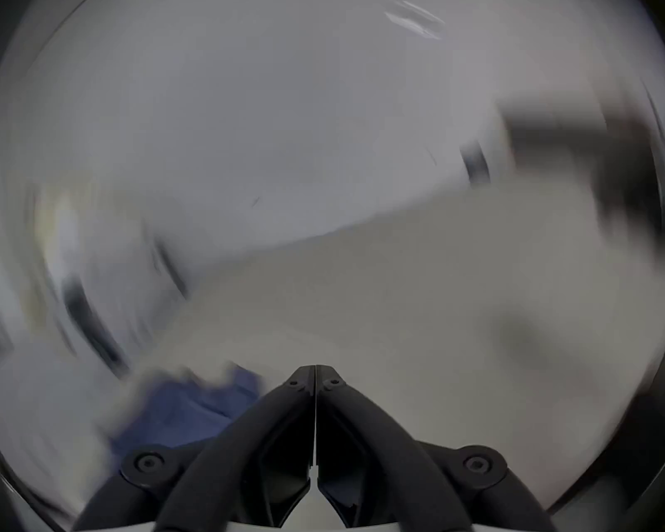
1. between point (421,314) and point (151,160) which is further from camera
Point (151,160).
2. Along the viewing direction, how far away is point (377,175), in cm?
115.4 centimeters.
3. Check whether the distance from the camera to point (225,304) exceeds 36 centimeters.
Yes.
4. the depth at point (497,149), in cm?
113.3 centimeters.
